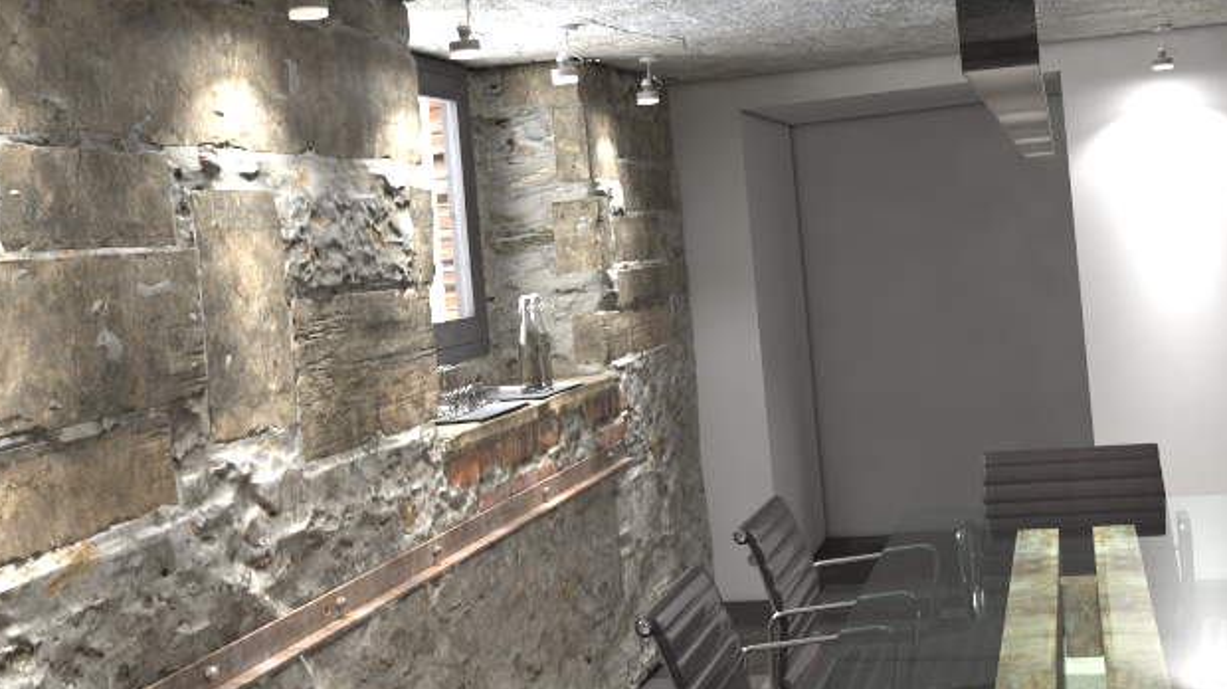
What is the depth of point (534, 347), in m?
5.300
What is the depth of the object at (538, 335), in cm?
542.7
